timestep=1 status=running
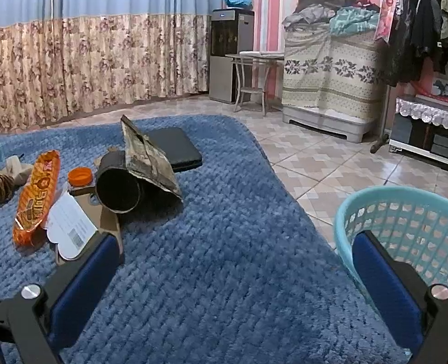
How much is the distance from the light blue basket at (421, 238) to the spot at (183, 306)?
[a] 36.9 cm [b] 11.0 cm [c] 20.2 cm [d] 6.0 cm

a

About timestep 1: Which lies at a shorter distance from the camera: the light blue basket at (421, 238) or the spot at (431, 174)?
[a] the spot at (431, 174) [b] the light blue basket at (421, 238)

b

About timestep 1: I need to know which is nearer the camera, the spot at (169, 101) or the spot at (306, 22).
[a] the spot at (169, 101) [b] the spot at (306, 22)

b

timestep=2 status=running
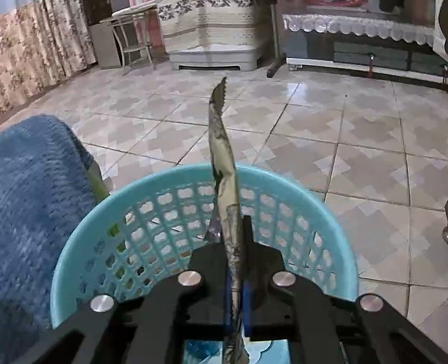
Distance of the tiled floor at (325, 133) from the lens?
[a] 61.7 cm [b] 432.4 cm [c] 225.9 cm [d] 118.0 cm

d

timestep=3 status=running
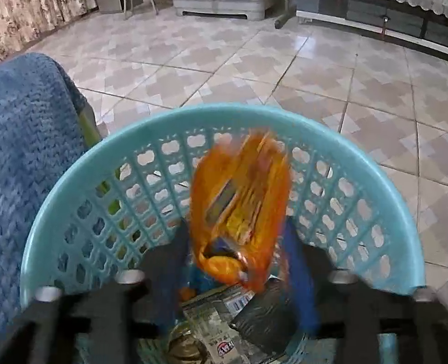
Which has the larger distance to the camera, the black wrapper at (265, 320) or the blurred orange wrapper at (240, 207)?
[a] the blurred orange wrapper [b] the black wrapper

b

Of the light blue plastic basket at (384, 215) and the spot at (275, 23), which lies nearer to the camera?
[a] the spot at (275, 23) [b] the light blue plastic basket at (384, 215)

b

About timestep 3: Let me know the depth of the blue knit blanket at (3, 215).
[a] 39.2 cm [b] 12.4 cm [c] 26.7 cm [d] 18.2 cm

d

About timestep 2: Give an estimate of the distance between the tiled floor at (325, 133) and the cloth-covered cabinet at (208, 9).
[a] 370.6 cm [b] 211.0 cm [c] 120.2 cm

c

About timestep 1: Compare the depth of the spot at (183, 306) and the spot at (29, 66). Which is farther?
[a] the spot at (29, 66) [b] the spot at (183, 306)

a

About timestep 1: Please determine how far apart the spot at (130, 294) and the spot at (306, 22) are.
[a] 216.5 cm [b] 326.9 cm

a

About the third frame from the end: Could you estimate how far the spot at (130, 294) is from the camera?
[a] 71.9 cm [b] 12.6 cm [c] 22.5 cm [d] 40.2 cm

c

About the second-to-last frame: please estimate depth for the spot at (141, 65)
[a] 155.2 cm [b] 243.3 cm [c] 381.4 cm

b

